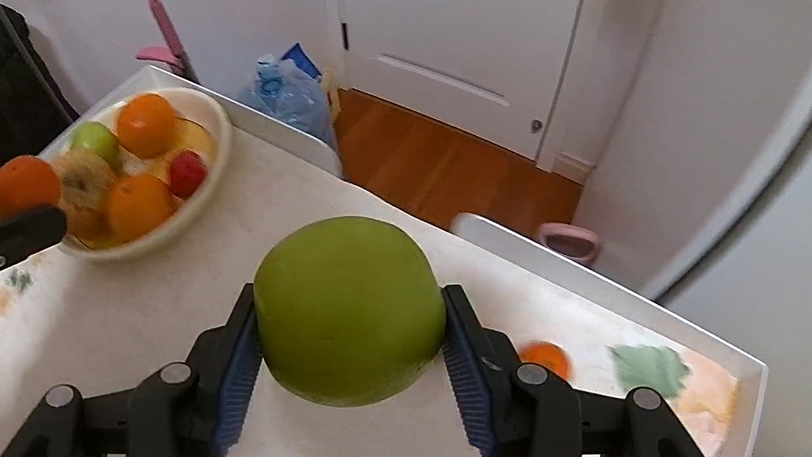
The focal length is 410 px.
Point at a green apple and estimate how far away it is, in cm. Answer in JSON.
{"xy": [349, 310], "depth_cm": 9.3}
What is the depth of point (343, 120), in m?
1.472
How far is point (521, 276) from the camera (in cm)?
25.8
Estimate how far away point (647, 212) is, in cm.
39.2
